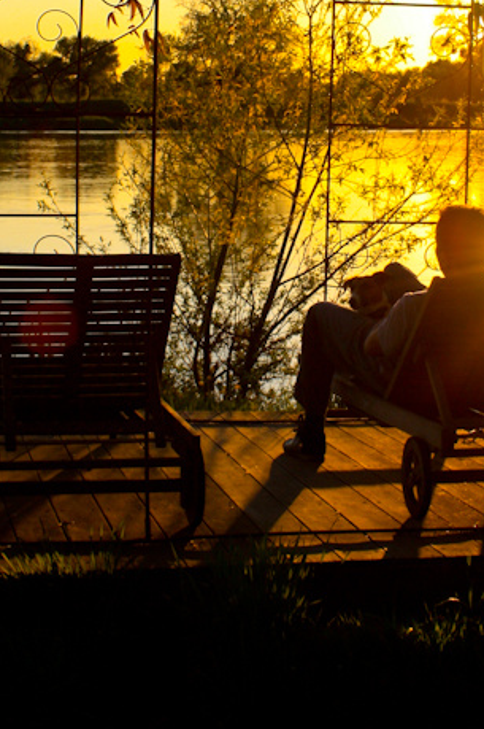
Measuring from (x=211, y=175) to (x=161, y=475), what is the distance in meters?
4.98

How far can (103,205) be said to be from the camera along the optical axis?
20.9 meters

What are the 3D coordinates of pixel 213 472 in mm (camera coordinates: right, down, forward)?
(-105, 394, 5067)

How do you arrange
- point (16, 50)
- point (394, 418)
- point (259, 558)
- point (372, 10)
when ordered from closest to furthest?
point (259, 558)
point (394, 418)
point (16, 50)
point (372, 10)

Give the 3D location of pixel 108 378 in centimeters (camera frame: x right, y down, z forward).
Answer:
(-46, 5, 476)

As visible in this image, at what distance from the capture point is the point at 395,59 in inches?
362

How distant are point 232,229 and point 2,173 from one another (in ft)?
63.5

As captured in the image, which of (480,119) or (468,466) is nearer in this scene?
(468,466)

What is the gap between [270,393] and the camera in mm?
9899

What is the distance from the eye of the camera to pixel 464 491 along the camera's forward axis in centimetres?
488

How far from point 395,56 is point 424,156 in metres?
0.72

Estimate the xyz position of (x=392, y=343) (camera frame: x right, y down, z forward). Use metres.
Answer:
(0.50, -0.07, 4.54)

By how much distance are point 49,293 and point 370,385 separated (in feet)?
3.80

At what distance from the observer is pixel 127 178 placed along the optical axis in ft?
32.7

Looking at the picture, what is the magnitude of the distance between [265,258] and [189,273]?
0.58 m

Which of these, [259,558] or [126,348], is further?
[126,348]

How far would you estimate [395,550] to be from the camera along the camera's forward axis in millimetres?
4042

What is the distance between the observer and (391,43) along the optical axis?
912 centimetres

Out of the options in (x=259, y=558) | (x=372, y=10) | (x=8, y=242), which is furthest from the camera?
(x=8, y=242)

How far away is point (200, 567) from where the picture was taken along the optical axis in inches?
150

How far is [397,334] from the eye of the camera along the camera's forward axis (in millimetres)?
4502

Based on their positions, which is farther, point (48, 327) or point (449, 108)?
point (449, 108)

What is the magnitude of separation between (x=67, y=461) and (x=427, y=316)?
52.8 inches
